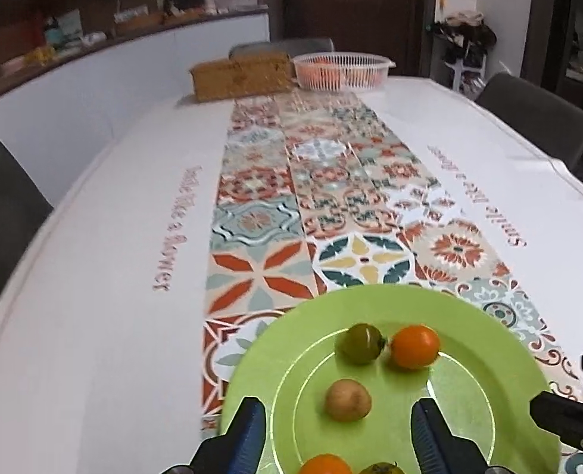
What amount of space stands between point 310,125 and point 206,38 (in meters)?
1.328

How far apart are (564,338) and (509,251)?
0.395 feet

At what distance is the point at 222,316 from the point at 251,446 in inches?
8.14

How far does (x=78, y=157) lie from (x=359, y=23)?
1.761 meters

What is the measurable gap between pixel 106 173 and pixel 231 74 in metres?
0.429

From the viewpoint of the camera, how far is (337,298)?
10.77 inches

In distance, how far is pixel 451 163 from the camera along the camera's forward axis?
51.7cm

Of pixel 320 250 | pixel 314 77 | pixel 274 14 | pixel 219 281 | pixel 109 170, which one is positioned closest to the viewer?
pixel 219 281

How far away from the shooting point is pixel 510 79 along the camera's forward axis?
71.0 cm

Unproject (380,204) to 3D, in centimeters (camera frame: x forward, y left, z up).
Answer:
(42.2, -10.3, 4.0)

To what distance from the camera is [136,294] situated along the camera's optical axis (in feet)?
1.090

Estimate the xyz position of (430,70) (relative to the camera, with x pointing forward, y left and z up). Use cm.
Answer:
(204.5, -82.5, 110.3)

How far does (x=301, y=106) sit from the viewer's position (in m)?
0.785

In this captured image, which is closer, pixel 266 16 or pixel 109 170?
pixel 109 170

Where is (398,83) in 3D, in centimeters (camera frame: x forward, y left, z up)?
(98.3, -29.4, 46.6)

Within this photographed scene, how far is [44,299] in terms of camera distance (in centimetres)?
34.5

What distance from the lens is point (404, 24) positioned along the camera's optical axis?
6.661 feet

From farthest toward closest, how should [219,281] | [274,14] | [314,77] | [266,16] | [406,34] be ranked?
1. [406,34]
2. [274,14]
3. [266,16]
4. [314,77]
5. [219,281]

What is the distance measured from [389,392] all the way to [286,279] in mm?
143

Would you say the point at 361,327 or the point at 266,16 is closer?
the point at 361,327

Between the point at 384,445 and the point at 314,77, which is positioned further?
the point at 314,77

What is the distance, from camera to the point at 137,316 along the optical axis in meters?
0.308

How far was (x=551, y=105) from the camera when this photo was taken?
58.5 centimetres
